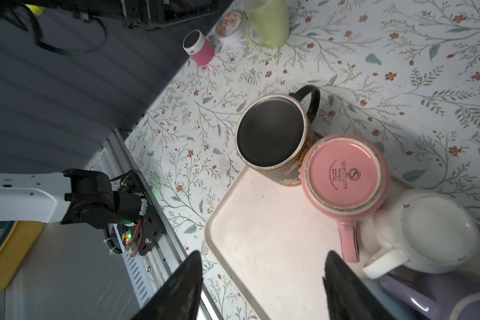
Would the pink mug at [346, 177] appear on the right or left if this photo were shown unmirrored?
right
If this were one lens of a stereo pair, which would show the smaller disparity between left and right images: the pink mug at [346, 177] or the green mug at [274, 21]?
the green mug
If a torch held at the camera lights two identical objects, which ends up lit more weakly, the black mug at [274, 133] or the green mug at [274, 21]?
the green mug
